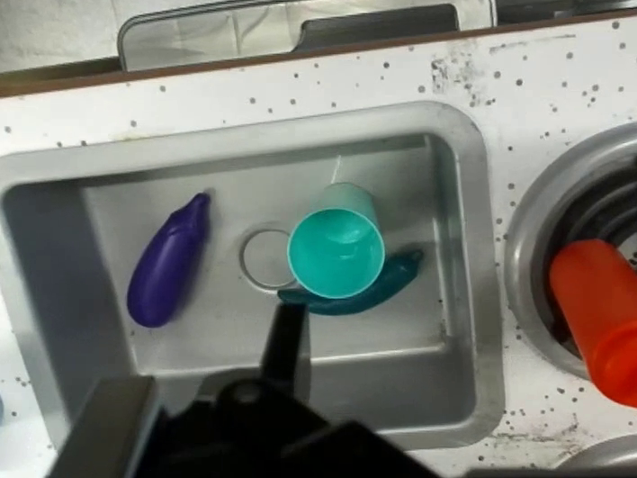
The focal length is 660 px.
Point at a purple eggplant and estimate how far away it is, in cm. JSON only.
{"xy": [163, 272], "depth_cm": 39.1}
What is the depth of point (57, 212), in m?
0.375
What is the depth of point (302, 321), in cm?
14.1
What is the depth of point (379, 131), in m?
0.303
